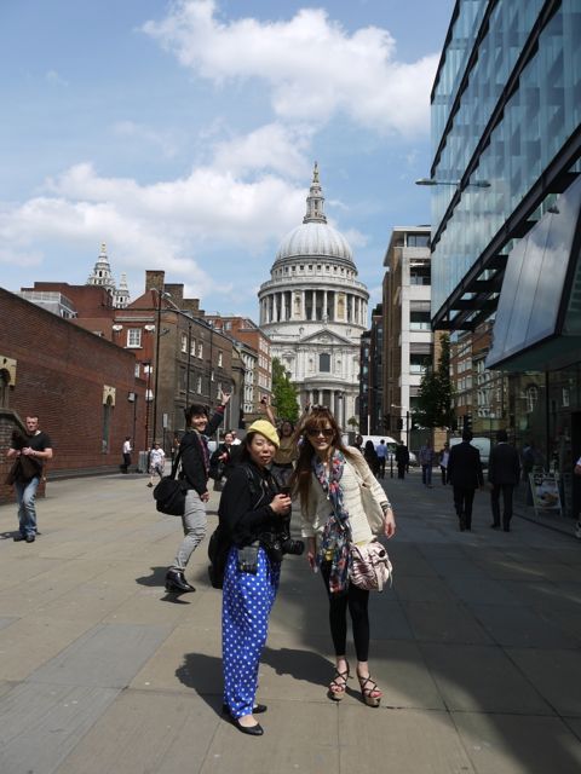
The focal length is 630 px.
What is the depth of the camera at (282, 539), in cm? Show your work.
Opposite edges: (273, 518), (295, 555)
Real span ≈ 22.8 cm
Span in pixels = √((295 − 273)² + (555 − 518)²) = 43 px
Distance from the camera = focal length × real span / span in pixels = 630 × 22.8 / 43 = 334.0 cm
